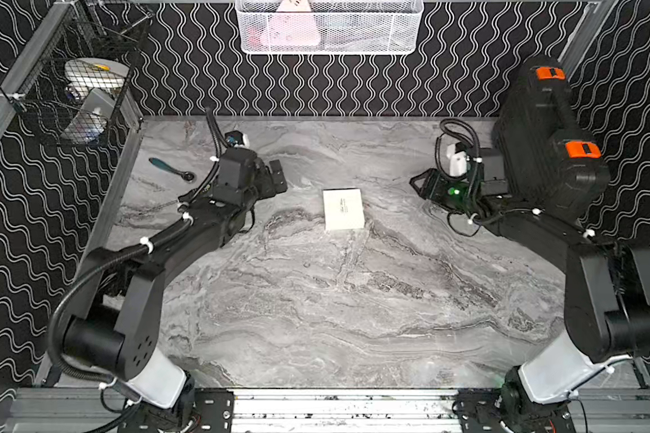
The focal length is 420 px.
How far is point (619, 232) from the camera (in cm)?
92.7
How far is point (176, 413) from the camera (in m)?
0.655
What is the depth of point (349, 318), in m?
0.877
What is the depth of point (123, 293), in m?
0.504
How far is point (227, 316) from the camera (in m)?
0.877
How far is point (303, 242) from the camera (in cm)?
98.4
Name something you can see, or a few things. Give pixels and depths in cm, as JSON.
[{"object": "black tool case orange latches", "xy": [555, 164], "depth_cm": 81.4}, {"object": "pink triangle card", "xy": [294, 22], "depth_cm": 87.9}, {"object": "aluminium base rail", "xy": [53, 418], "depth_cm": 77.1}]
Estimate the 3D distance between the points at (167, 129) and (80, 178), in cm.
28.5
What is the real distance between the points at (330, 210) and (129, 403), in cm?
55.8
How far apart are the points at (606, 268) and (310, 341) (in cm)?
54.2
